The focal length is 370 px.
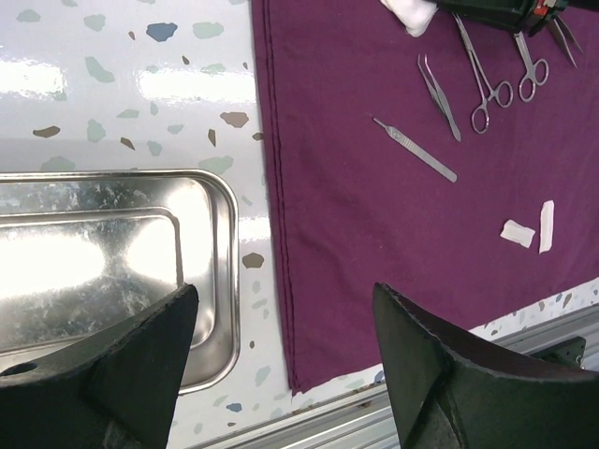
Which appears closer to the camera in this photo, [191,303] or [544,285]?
[191,303]

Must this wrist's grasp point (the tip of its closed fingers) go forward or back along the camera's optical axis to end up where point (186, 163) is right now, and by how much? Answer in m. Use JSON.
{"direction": "forward", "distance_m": 0.115}

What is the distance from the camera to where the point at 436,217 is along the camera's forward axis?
38.3cm

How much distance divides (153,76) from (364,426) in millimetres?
410

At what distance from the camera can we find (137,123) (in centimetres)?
24.3

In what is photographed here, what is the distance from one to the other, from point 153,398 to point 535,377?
3.75 inches

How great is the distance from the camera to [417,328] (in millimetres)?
95

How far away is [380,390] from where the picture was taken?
1.375 ft

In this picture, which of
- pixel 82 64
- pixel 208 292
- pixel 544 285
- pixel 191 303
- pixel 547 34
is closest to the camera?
pixel 191 303

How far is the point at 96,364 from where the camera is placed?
75 millimetres

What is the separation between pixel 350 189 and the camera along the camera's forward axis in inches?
12.83

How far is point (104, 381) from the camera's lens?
77mm

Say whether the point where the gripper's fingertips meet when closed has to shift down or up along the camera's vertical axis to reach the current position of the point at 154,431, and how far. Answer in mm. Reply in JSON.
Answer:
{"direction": "down", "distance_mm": 34}

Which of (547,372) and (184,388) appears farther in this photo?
(184,388)

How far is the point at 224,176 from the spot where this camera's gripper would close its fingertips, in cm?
15.4

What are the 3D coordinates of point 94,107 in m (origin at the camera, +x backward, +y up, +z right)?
(-0.230, 0.077, -0.135)

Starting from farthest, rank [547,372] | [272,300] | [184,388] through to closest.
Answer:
[272,300] → [184,388] → [547,372]

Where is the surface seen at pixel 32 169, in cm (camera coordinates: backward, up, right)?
(-22.3, 3.6, -16.9)

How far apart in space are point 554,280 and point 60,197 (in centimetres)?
59.8

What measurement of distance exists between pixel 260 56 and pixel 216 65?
0.107 feet

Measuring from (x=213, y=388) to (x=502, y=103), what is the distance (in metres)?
0.406

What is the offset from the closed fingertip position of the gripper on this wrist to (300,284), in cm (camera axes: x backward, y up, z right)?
(-17.8, -2.7, 0.4)

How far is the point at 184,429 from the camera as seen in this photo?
31.5 cm

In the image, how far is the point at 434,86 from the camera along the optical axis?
0.342 meters

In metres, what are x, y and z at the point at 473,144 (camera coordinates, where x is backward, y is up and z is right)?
(-0.383, 0.088, 0.177)

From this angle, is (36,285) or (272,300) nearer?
(36,285)

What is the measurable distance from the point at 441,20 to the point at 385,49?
0.224ft
